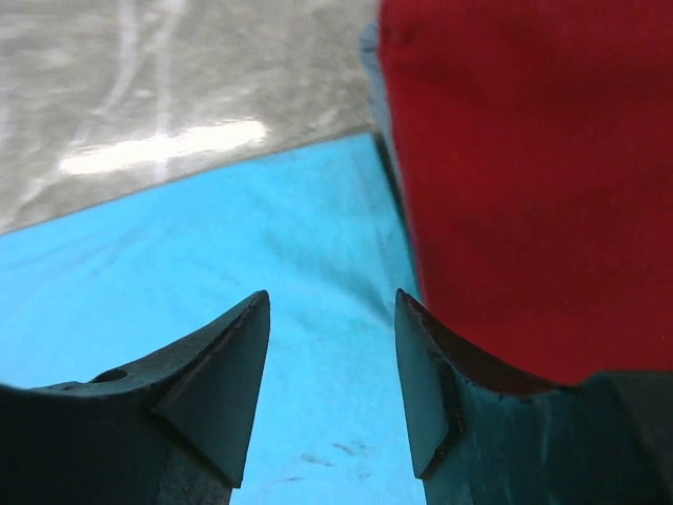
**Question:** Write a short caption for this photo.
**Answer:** A dark two-fingered gripper hovers over blue and red fabric on a shiny grey surface.

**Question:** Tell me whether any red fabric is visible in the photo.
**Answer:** Yes, there is red fabric in view.

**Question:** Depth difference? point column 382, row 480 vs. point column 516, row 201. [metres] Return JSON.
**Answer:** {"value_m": 0.132}

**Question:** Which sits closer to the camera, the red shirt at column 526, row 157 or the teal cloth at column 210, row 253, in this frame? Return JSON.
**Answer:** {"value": "red shirt"}

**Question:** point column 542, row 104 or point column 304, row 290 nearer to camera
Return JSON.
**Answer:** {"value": "point column 542, row 104"}

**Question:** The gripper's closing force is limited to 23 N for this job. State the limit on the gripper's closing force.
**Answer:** 23 N

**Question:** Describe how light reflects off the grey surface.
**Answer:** A bright, elongated white glare shines on the grey surface, with fainter streaks around it.

